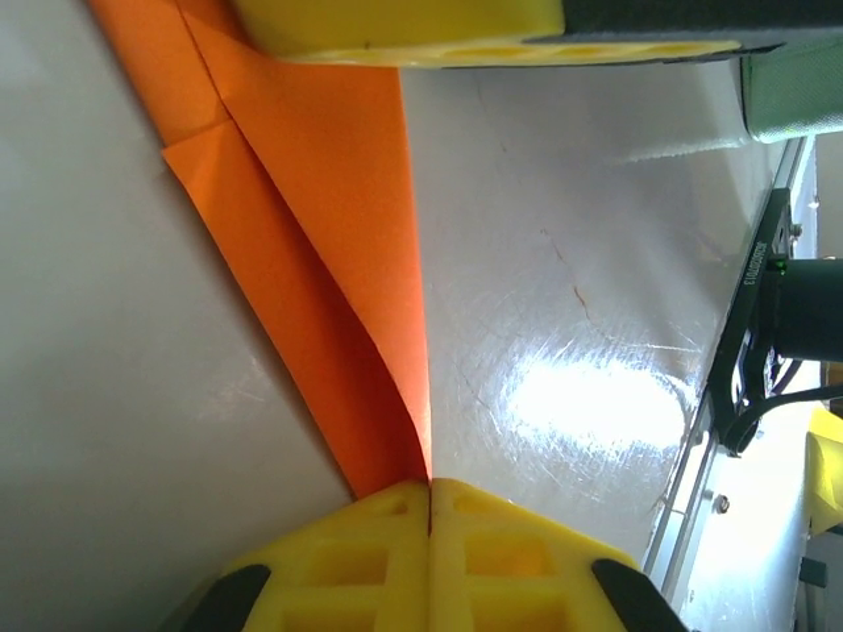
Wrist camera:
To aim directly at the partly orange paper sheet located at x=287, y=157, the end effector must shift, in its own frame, up.
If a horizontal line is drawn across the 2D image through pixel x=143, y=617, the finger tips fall above it.
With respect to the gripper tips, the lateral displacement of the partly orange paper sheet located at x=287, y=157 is 2.1 cm left.
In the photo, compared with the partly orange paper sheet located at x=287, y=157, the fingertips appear lower.
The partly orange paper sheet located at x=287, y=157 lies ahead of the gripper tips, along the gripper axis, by 0.6 cm.
